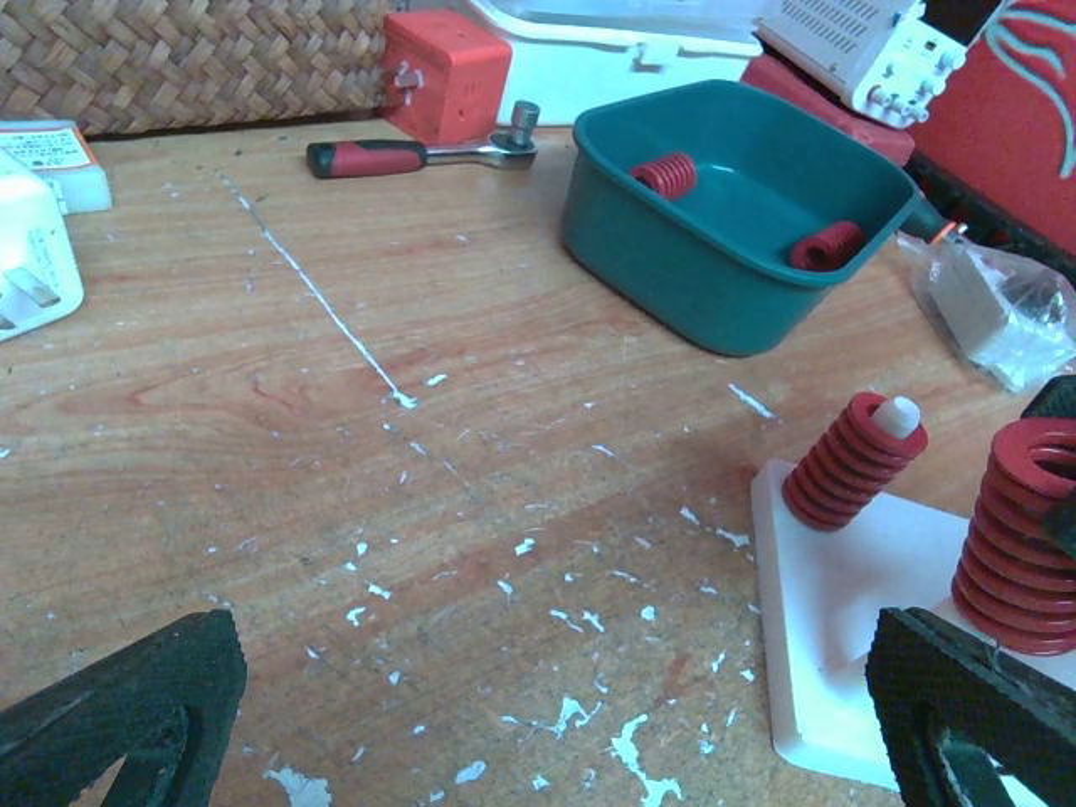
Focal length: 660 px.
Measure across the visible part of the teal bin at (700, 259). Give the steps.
True size ~ 15.9 cm
Edge pixels: (583, 113), (838, 283)
Apparent size = sqrt((838 - 583)**2 + (283 - 113)**2) = 306 px
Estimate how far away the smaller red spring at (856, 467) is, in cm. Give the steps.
True size ~ 2.8 cm
Edge pixels: (824, 435), (879, 490)
Apparent size = sqrt((879 - 824)**2 + (490 - 435)**2) = 78 px
Distance = focal length * true size / apparent size = 660 * 2.8 / 78 = 23.7 cm
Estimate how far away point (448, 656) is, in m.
0.200
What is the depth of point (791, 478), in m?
0.263
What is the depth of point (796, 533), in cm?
25.6
